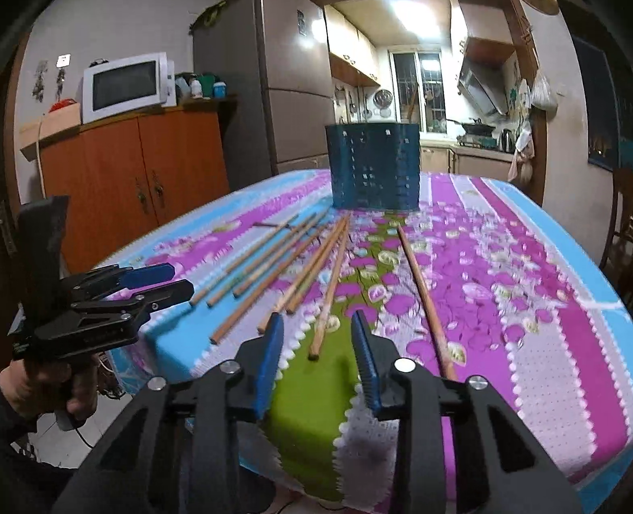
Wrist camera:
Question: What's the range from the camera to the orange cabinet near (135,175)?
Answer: 692 millimetres.

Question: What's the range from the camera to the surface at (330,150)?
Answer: 371 millimetres.

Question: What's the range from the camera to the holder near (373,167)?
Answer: 343 millimetres.

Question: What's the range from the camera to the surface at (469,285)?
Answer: 184 millimetres.

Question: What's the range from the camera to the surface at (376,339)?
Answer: 95 millimetres.

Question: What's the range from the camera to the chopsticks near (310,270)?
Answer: 232 millimetres.

